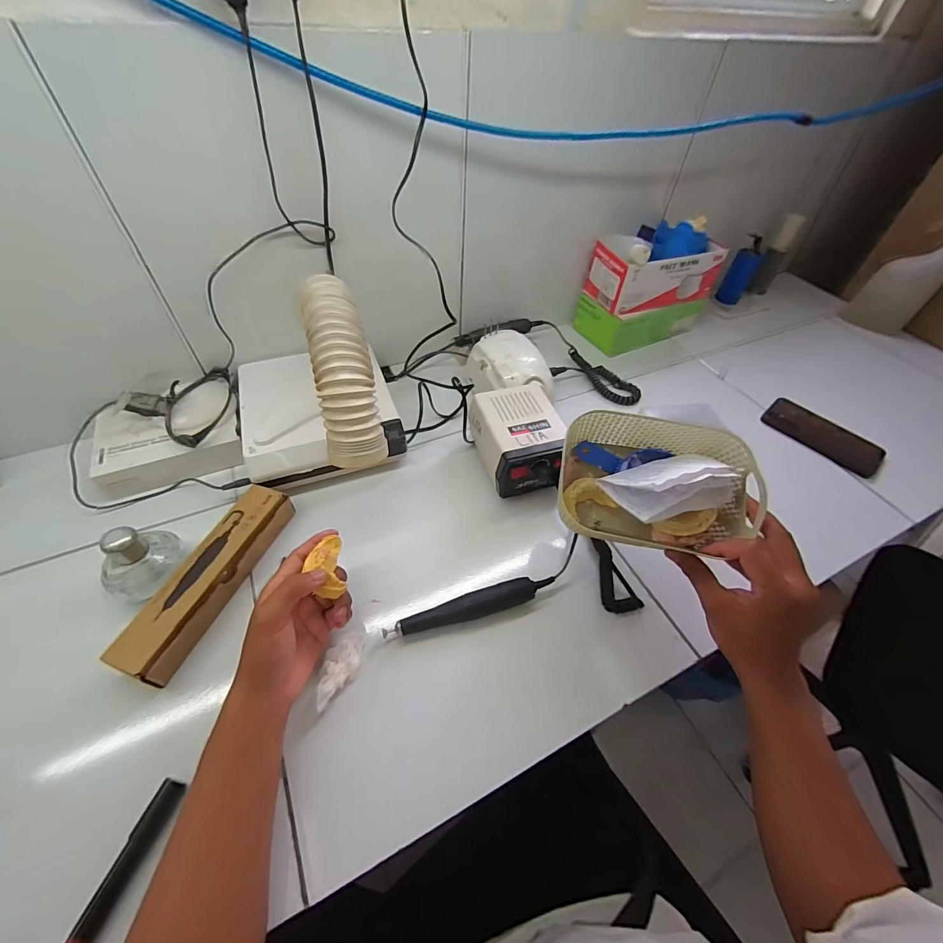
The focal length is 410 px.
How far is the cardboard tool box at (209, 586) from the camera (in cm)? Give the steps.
Opposite edges: (285, 493), (129, 675)
Actual size ~ 25.5 cm
Size in the image = sqrt((285 - 129)**2 + (675 - 493)**2) = 240 px
Depth = focal length * actual size / size in the image = 410 * 25.5 / 240 = 43.6 cm
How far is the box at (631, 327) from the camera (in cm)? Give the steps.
Opposite edges: (575, 311), (698, 317)
Actual size ~ 23.1 cm
Size in the image = sqrt((698 - 575)**2 + (317 - 311)**2) = 123 px
Depth = focal length * actual size / size in the image = 410 * 23.1 / 123 = 77.0 cm
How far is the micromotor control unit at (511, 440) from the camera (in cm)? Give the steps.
Opposite edges: (507, 388), (535, 491)
Actual size ~ 14.2 cm
Size in the image = sqrt((535 - 507)**2 + (491 - 388)**2) = 107 px
Depth = focal length * actual size / size in the image = 410 * 14.2 / 107 = 54.4 cm
